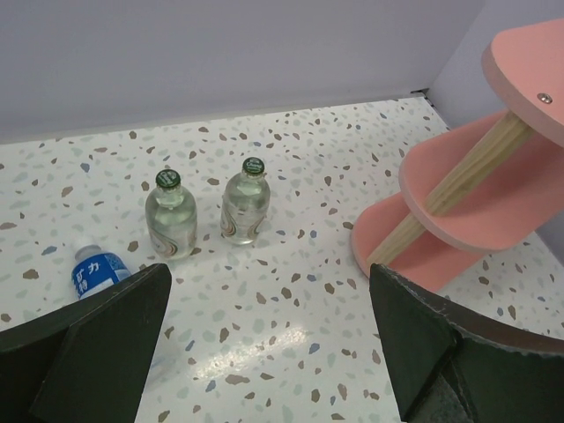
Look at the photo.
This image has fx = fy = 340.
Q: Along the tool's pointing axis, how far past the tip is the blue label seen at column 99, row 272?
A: roughly 14.6 cm
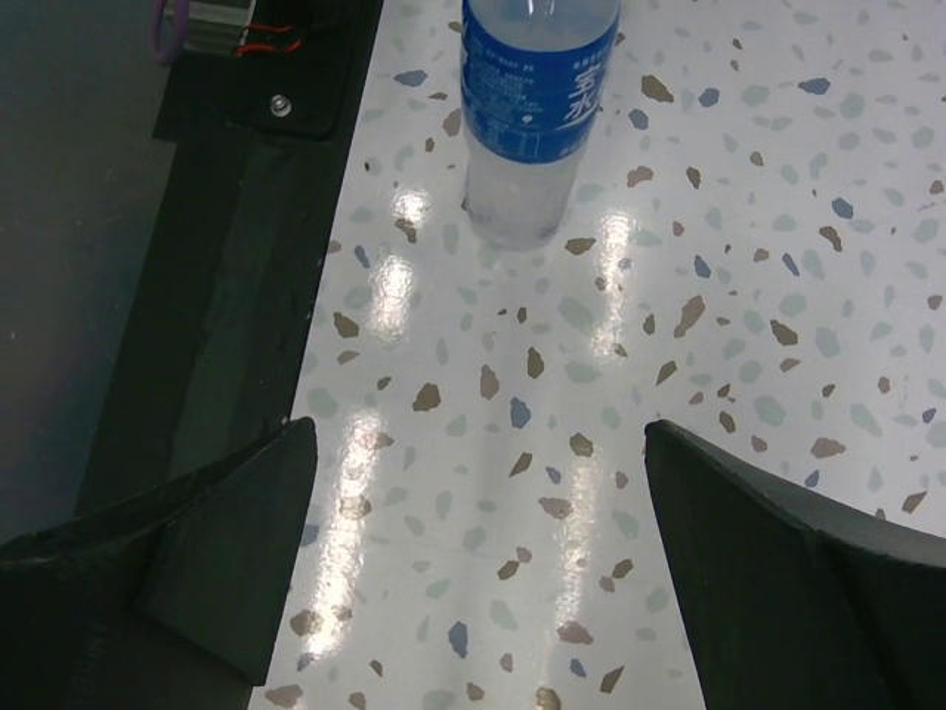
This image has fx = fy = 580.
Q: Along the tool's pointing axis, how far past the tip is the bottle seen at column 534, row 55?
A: roughly 14.4 cm
